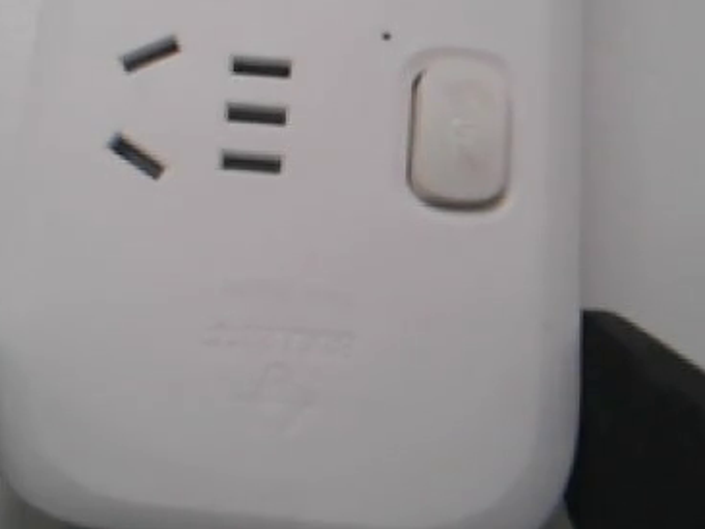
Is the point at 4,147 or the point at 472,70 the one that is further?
the point at 4,147

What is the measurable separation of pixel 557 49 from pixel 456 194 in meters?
0.024

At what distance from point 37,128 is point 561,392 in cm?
7.0

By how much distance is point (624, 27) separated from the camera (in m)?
0.153

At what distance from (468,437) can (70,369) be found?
0.045 m

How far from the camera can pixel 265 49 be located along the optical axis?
11.7cm

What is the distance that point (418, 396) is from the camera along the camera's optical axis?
0.110 metres

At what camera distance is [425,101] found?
0.384 feet

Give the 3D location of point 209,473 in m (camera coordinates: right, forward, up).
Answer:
(-0.016, 0.107, -0.023)

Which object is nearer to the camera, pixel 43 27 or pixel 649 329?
pixel 43 27

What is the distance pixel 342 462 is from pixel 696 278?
0.224ft

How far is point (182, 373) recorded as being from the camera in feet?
0.356

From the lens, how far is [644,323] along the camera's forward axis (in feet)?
0.479

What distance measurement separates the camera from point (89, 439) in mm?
107

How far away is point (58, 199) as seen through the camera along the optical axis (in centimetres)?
11.2

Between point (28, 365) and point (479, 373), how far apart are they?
0.051 meters

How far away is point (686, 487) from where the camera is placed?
83 millimetres

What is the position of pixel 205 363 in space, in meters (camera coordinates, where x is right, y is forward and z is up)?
(-0.017, 0.109, -0.011)

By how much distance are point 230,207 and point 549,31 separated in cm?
4.7

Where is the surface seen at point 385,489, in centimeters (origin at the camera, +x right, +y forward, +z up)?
(0.3, 10.8, -2.4)
